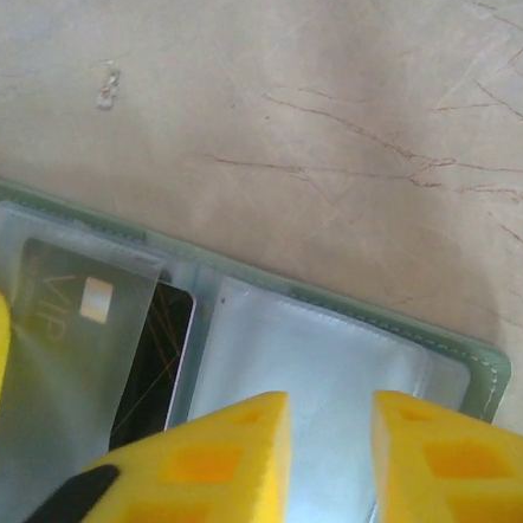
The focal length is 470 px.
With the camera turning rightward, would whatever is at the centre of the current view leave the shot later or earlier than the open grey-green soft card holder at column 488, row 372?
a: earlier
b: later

a

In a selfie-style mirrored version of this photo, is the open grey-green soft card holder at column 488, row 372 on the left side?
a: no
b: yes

b

